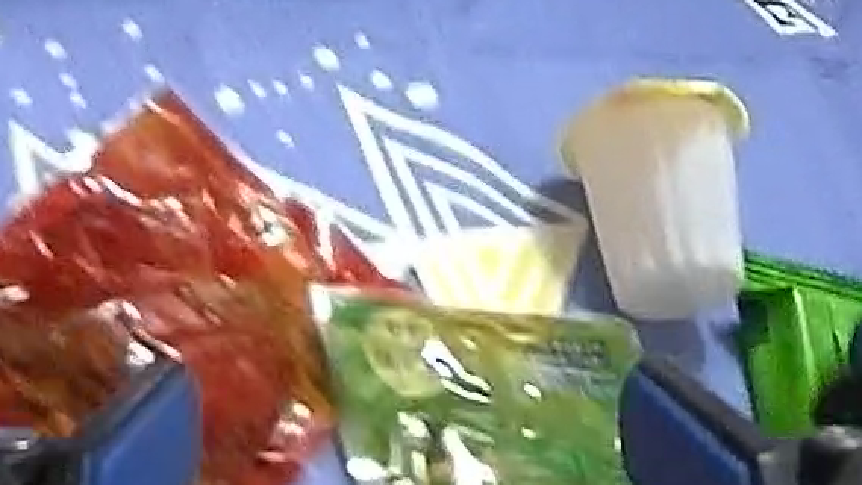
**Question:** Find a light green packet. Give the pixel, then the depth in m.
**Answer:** <503, 473>, 0.194m

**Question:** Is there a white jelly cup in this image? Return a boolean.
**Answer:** True

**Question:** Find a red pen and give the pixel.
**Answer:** I can't spot any red pen.

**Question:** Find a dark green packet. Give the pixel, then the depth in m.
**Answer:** <814, 337>, 0.248m

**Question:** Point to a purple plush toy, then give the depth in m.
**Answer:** I can't find the purple plush toy in this picture.

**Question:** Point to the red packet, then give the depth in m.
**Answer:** <124, 293>, 0.187m

